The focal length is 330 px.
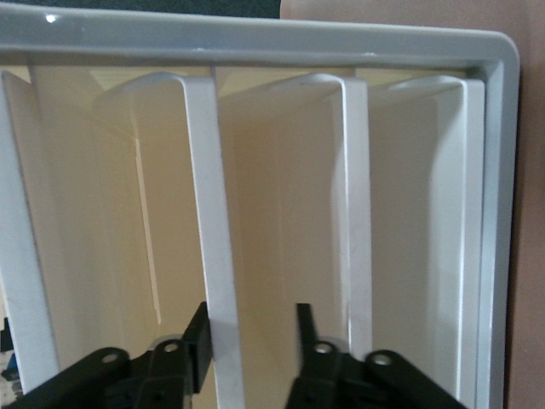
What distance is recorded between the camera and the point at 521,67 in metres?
0.16

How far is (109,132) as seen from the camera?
25.0 cm

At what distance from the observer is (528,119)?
163mm

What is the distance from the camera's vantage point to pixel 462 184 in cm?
17.4

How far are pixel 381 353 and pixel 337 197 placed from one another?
2.95 inches

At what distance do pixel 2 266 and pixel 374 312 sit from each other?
0.24 meters

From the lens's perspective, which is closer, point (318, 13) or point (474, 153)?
point (474, 153)

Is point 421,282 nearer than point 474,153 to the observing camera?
No

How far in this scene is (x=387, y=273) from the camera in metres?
0.25

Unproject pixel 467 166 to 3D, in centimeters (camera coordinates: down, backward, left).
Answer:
(-2.2, -17.1, -10.0)

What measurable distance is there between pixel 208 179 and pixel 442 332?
170mm

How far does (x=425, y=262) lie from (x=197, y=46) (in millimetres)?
179

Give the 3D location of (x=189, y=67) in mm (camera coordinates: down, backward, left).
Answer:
(-53, -125, 33)

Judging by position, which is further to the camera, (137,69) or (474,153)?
(474,153)

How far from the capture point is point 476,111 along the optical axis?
0.541ft

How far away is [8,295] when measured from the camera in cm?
11.0

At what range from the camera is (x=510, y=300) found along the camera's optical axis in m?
0.18
